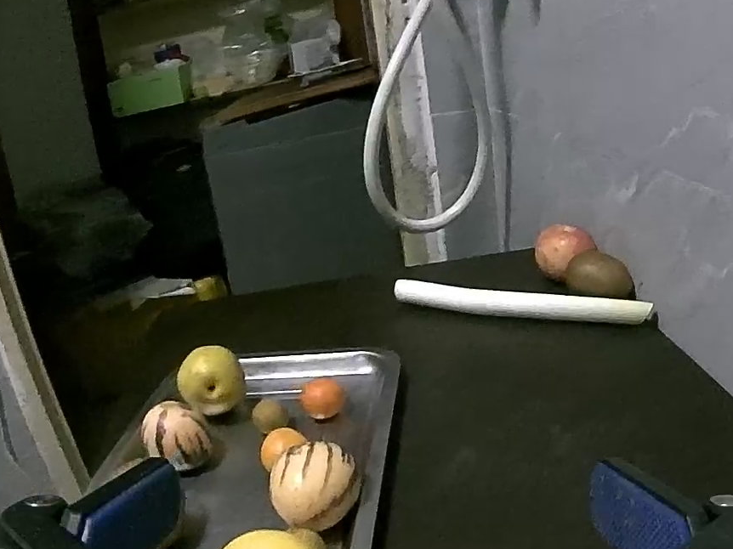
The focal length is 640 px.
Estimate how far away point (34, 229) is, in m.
1.65
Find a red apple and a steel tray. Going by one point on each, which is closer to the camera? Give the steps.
Red apple: pixel (559, 244), depth ≈ 62.8 cm
Steel tray: pixel (229, 494), depth ≈ 41.1 cm
Comparison: 41.1 < 62.8
Answer: steel tray
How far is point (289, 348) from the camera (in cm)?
59.2
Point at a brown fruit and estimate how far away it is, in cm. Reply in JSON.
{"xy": [597, 274], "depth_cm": 56.9}
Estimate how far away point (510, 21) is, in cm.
75.5
